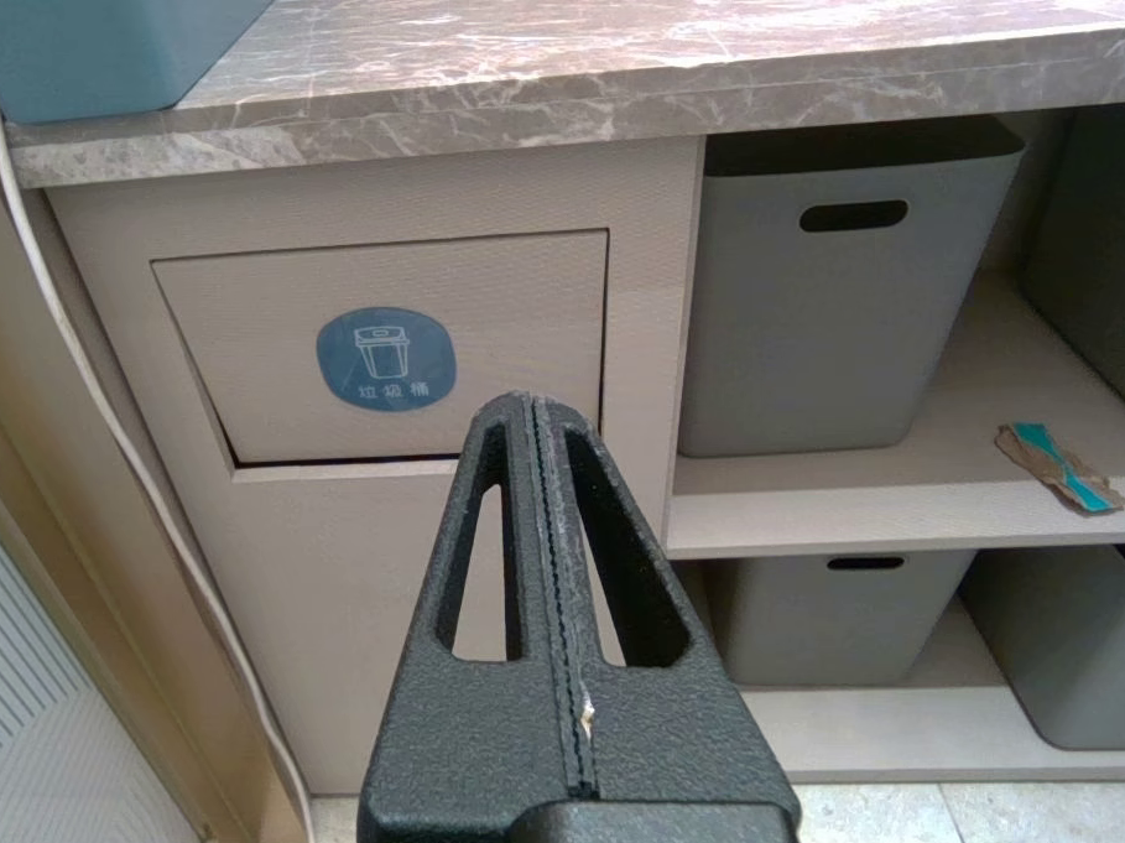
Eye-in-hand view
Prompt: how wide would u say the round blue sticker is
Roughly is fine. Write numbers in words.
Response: ninety-nine millimetres

